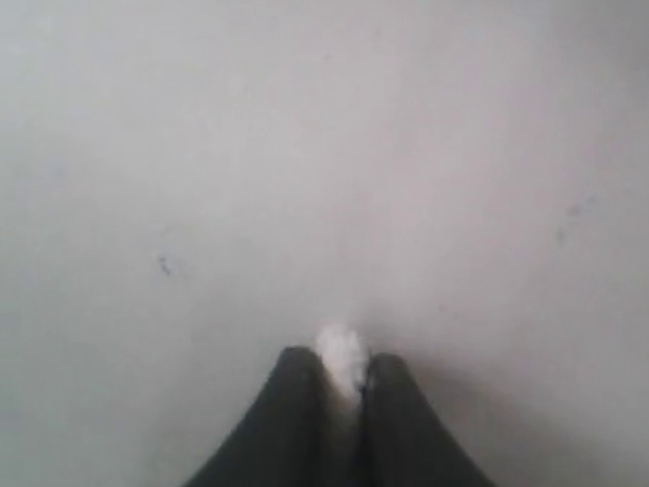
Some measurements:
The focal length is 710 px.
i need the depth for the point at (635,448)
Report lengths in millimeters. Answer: 132
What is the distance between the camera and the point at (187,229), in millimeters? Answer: 121
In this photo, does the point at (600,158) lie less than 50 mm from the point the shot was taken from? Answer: No.
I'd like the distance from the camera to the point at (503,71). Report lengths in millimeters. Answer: 115
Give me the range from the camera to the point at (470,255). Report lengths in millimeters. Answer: 123
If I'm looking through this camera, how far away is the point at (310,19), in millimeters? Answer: 113
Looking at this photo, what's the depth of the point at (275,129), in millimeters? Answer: 117
